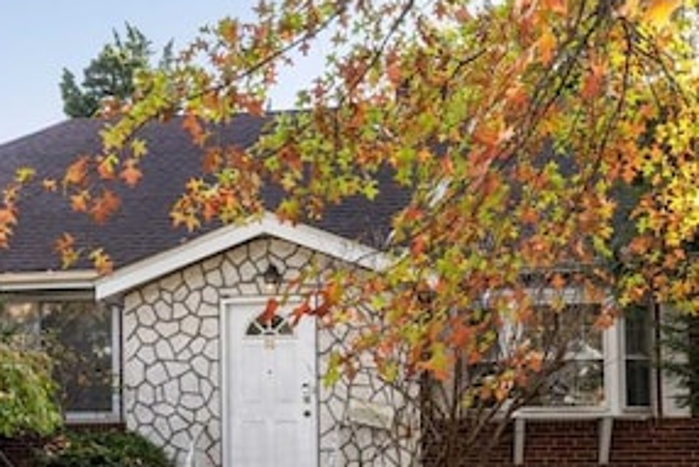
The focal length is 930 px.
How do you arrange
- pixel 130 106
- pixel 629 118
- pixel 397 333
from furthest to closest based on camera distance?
pixel 629 118, pixel 130 106, pixel 397 333

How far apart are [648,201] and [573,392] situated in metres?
4.12

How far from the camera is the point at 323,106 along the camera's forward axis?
15.1ft

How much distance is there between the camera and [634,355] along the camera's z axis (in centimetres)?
1114

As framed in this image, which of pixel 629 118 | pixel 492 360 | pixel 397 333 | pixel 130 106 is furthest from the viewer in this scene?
pixel 492 360

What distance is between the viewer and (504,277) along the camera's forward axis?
3.75m

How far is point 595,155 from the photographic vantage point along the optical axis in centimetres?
428

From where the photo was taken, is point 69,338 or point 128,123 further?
point 69,338

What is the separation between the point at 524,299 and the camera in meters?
3.46

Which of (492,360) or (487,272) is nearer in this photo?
(487,272)

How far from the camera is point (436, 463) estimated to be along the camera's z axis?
10442mm

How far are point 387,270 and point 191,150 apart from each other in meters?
11.9

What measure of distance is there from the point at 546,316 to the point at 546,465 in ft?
8.65

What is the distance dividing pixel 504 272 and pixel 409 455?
6.13 m

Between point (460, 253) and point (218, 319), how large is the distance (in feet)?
23.7

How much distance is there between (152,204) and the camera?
13.3m

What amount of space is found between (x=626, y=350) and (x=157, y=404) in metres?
5.52

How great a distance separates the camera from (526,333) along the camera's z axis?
936 centimetres

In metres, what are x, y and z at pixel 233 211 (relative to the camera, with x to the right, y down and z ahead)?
(-0.64, -0.12, 5.08)

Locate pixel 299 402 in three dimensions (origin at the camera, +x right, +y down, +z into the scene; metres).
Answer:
(-0.56, 1.88, 10.21)

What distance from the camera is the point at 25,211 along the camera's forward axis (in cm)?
1299

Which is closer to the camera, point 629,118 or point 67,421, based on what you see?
point 629,118

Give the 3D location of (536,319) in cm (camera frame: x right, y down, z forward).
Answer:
(181, 85, 917)
